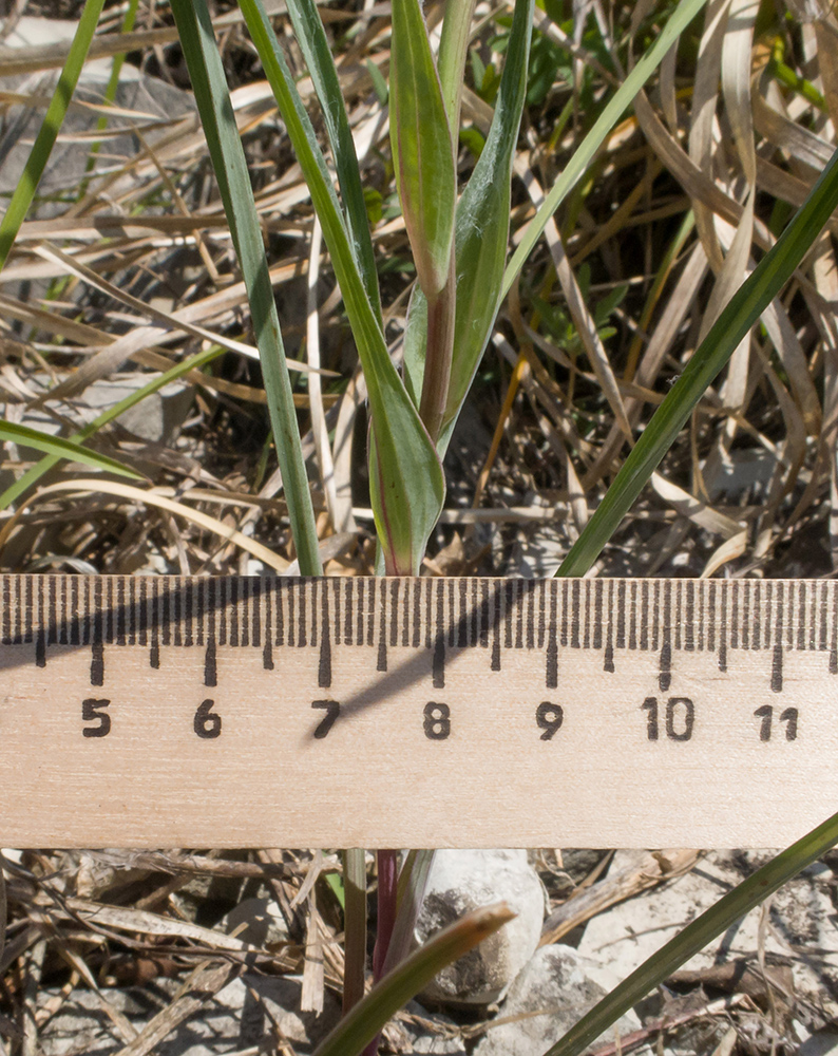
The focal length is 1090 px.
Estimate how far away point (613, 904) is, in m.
0.110
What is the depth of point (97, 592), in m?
0.092
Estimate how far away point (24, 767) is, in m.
0.090
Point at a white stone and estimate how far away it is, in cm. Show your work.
Pixel: (472, 893)
Edges: (474, 1003), (490, 850)
Apparent size = √((490 − 474)² + (1003 − 850)²) = 154 px
Actual size ≈ 1.5 cm
Distance from the camera = focal length × actual size ÷ apparent size = 1090 × 1.5 ÷ 154 = 10.6 cm
